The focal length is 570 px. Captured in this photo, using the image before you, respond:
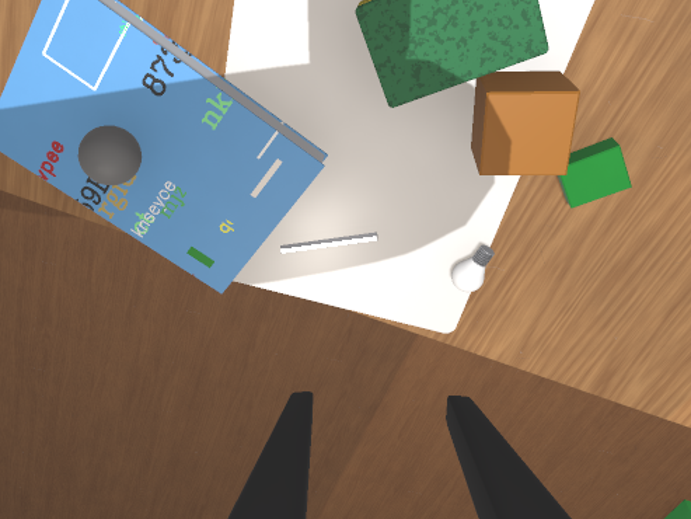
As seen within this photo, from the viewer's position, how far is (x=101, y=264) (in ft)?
4.159

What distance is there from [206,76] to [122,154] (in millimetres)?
75

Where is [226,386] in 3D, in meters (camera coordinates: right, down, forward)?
(-0.300, 0.317, 1.431)

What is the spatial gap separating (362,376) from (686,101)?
109.3 centimetres

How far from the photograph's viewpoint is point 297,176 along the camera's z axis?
15.31 inches

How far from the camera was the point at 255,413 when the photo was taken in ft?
4.824

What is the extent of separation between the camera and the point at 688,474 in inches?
56.83

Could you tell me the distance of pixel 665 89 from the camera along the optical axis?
1.181 ft

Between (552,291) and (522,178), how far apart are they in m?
0.100

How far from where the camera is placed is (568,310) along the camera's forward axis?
1.488 feet

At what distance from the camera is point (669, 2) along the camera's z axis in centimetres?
33.4

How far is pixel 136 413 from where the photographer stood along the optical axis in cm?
151.2

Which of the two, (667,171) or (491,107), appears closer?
(491,107)

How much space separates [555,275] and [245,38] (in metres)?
0.284

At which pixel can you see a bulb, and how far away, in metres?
(471, 270), 0.418 metres

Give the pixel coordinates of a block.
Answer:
[523,122]

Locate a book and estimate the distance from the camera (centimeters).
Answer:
[177, 124], 37.6 centimeters

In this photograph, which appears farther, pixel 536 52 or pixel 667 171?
pixel 667 171

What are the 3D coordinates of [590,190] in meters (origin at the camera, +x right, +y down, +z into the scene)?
(0.163, -0.046, 0.381)

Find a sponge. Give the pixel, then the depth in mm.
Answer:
[454, 23], 321 mm

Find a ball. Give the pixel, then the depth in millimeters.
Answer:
(110, 154), 352 millimeters
